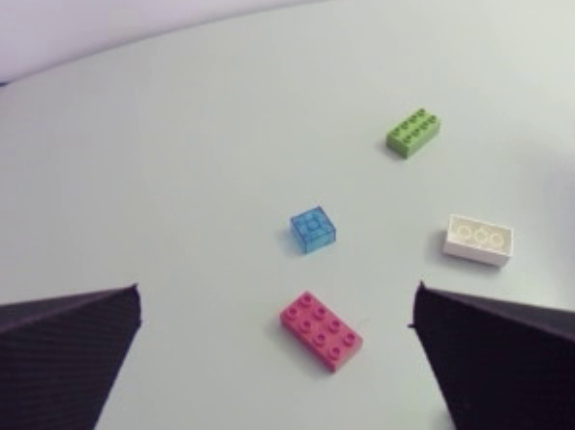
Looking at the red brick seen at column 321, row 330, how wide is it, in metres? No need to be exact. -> 0.04 metres
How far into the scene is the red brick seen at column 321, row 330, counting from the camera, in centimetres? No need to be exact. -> 32 centimetres
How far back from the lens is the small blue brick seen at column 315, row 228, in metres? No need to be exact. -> 0.39 metres
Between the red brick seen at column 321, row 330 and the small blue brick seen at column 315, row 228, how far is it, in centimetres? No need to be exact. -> 10 centimetres
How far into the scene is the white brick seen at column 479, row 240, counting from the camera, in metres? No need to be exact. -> 0.37 metres
